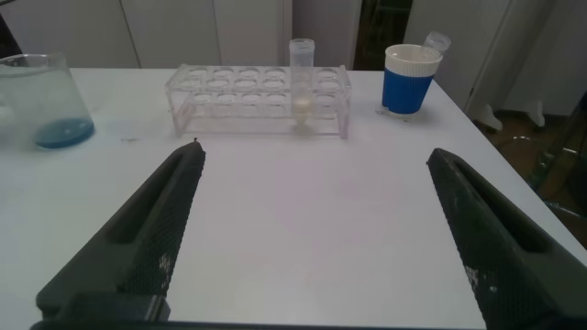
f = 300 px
Operator: How wide does the hand have to open to take the blue cup?
Robot: That'd be about 0.063 metres.
Operator: Give me the longest visible dimension of the blue cup.
Robot: Probably 0.104 metres.
Operator: For this image, determine the depth of the blue cup.
Robot: The camera is 0.436 metres from the blue cup.
